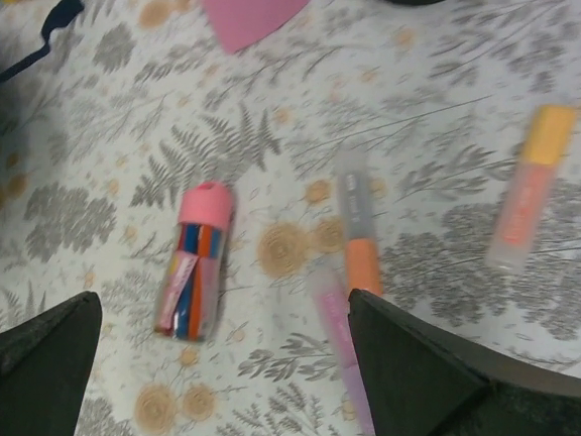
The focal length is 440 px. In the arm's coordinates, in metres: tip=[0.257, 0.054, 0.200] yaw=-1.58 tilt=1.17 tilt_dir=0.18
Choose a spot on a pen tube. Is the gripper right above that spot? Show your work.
Pen tube: at (193, 262)
Spot straight below the gripper: (332, 331)
Error right in the picture: about -0.099 m
Error up in the picture: about 0.054 m
Picture right, in the arm's axes = (cos(yaw), sin(yaw)) = (cos(-1.58), sin(-1.58)) = (-0.009, -1.000)
Picture up, in the arm's axes = (-sin(yaw), cos(yaw)) = (1.000, -0.009)
Move = error right * picture right + error up * picture up = -0.099 * (-0.009, -1.000) + 0.054 * (1.000, -0.009) = (0.055, 0.099) m
New position = tip + move = (0.257, 0.054) + (0.055, 0.099) = (0.312, 0.153) m
Distance to move = sqrt(0.055^2 + 0.099^2) = 0.113 m
Lined up (within 0.02 m)? 0.113 >= 0.02, so no
